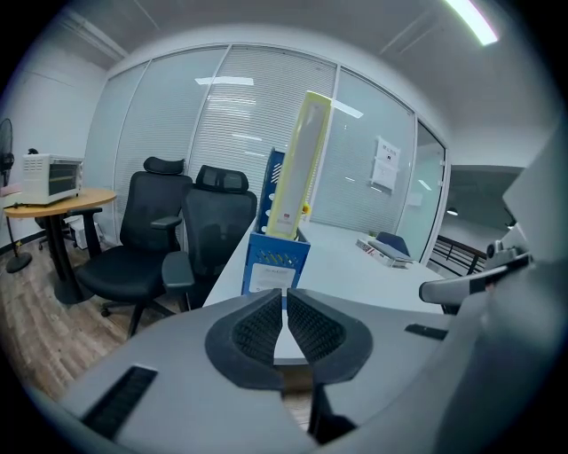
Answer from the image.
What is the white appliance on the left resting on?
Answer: The white appliance is resting on a round wooden table.
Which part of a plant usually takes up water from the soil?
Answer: The roots usually take up water from the soil.
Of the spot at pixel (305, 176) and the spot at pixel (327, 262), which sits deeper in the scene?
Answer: The spot at pixel (327, 262)
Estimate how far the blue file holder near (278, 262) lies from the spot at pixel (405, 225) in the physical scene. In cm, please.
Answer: About 178.0 centimetres
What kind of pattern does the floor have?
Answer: A wood-grain plank pattern
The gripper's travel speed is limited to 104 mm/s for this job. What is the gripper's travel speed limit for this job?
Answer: The travel speed limit is 104 mm/s.
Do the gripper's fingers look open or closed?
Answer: The gripper's fingers look open, with a gap between their tips.
